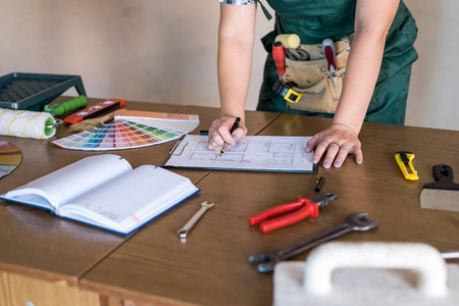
How far is the screwdriver in pouch at pixel 329,54 from where the picture was taken? Report lengths in cm. Just the number.
231

Based on this photo, what's the distance between the screwdriver in pouch at pixel 329,54 and the metal tool at pixel 313,242? Report lengths in cm. Just the number.
85

ok so the metal tool at pixel 313,242 and the color sample card at pixel 128,134, which one is further away from the camera in this shot
color sample card

The red-handled pliers at pixel 292,211 is how far from the camera? Report lengths in cm. Just the number.
173

Could you estimate how far the tool pouch at pixel 316,78 is from the camera? Report lengths in cm. Just the number.
236

